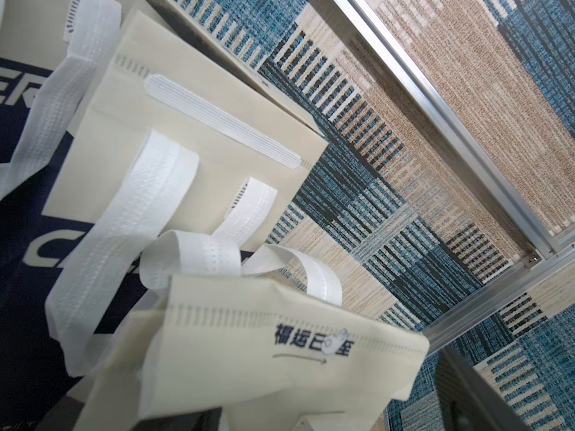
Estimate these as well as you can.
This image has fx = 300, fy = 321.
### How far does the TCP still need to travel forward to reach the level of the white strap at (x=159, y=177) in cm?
6.2

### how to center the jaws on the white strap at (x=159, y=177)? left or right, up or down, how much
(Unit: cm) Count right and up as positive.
-7.8, 3.6

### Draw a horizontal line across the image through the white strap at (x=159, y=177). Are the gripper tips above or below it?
below

